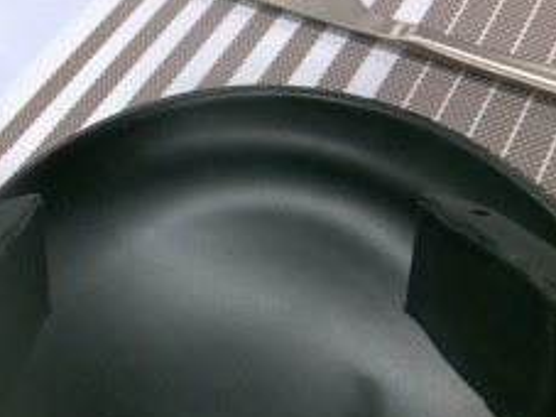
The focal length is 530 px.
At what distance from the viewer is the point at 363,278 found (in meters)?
0.173

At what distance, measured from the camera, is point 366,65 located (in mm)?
226

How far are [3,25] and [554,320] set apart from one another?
10.83 inches

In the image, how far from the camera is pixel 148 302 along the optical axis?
0.173m

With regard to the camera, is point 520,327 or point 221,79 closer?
point 520,327

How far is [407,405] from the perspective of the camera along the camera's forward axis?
155 millimetres

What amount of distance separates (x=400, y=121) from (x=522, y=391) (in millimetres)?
110

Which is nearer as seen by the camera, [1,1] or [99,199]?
[99,199]

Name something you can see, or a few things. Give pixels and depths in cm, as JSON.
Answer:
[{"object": "table knife", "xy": [444, 50], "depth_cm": 22.0}, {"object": "plate", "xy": [229, 182], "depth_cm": 19.0}]

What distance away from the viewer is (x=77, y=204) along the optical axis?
18.3 centimetres

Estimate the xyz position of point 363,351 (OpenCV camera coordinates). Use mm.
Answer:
(24, 42, 163)

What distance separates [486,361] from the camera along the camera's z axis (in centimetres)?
9.0

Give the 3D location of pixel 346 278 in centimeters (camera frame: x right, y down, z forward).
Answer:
(2.0, 2.2, 17.3)

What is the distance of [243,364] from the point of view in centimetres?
16.3

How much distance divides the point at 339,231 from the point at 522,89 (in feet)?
0.307

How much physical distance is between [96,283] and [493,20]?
0.189 meters

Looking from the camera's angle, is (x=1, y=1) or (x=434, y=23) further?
(x=1, y=1)

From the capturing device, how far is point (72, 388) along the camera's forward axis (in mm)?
160
